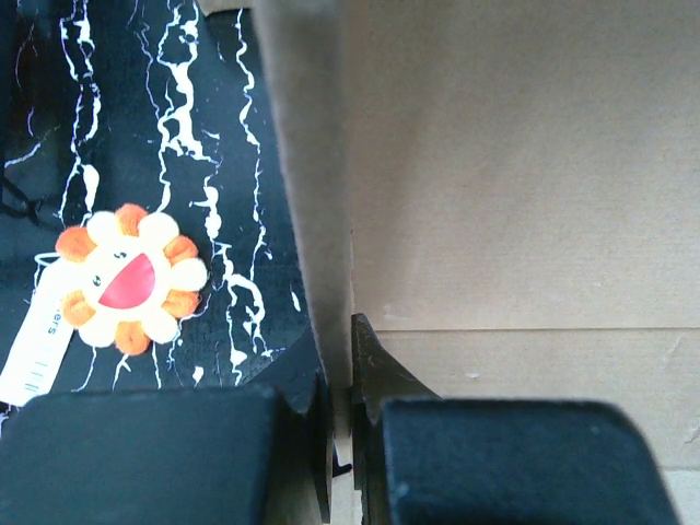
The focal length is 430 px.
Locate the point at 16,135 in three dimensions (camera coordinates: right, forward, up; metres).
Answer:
(-0.191, 0.241, 0.075)

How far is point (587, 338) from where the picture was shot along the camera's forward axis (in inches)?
7.77

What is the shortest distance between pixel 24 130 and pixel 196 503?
28.4cm

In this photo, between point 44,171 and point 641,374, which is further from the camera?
point 44,171

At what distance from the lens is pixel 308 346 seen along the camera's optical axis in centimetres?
10.7

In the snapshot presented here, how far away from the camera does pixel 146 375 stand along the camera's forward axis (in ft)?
0.69

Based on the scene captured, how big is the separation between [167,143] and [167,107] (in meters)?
0.02

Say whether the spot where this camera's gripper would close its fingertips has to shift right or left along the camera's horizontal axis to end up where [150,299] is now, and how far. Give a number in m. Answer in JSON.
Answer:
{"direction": "left", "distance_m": 0.093}

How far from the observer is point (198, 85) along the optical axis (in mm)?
242

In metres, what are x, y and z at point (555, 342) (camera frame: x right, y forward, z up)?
(0.095, 0.198, -0.036)

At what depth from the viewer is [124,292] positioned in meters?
0.20

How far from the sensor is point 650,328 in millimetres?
197

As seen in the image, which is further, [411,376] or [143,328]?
[143,328]

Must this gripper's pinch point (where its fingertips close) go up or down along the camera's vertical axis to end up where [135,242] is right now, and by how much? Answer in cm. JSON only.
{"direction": "up", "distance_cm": 3.1}

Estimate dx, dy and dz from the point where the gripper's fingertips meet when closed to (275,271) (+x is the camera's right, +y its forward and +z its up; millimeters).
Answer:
(-37, 68, 17)

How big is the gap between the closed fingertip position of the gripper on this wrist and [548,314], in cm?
10.4

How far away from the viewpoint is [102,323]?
0.657 feet

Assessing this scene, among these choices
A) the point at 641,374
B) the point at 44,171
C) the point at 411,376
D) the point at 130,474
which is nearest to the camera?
the point at 130,474

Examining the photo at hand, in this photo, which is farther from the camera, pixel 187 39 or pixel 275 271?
pixel 187 39

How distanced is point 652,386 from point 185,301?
0.22 meters

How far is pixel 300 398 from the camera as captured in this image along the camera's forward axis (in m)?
0.08

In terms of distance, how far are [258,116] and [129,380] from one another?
15.4cm

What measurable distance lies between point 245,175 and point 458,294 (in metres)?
0.13

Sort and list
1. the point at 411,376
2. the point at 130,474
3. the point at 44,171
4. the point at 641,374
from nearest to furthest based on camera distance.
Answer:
the point at 130,474, the point at 411,376, the point at 641,374, the point at 44,171

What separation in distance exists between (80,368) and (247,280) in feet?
0.31

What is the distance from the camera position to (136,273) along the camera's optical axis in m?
0.20

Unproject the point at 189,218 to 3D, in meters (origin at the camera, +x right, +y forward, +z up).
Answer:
(-0.086, 0.226, 0.026)
